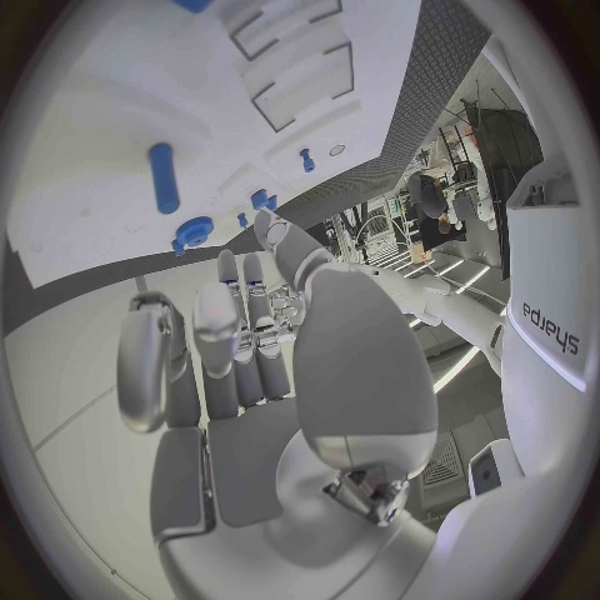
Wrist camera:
- Next, the distance between the surface at (186, 210) and the surface at (193, 163). Use m.
- 0.081 meters
- How much distance separates the camera from the surface at (326, 185)? Use m.
- 0.320 meters
- distance the surface at (395, 206) and the surface at (409, 295)
Use m.
- 3.217 meters
- camera-to-surface at (395, 206) minus camera-to-surface at (168, 234)? Use m.
- 2.538 meters
- Checking: how far is the surface at (331, 188) from the surface at (326, 185)? Use m.
- 0.029 meters
- Now determine: the surface at (409, 295) or the surface at (331, 188), which is farther from the camera?
- the surface at (409, 295)
- Along the viewing direction, how far away is the surface at (193, 163)? Use m.
- 0.117 meters
- What's the camera depth reading for the surface at (186, 210)? Use m.
- 0.181 meters
